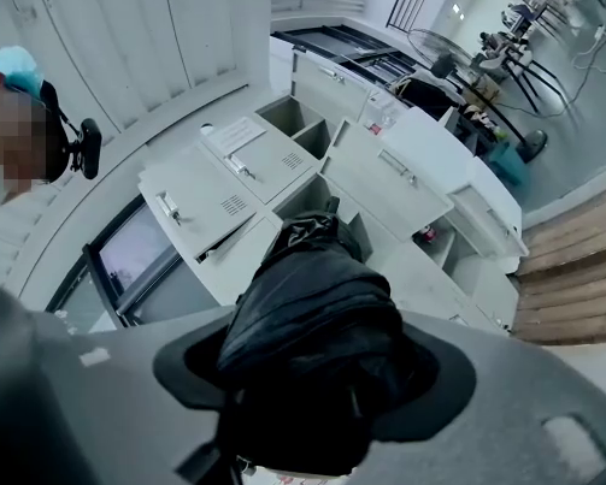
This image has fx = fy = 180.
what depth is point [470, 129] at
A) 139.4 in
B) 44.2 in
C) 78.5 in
B)
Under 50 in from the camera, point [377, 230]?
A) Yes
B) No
A)
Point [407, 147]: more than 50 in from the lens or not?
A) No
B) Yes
A)
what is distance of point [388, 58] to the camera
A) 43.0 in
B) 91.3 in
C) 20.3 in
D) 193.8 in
B)
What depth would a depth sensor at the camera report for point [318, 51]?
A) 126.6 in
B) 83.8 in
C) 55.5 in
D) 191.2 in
B)
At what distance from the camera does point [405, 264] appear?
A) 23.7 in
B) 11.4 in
A)
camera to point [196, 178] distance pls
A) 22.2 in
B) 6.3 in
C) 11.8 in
A)
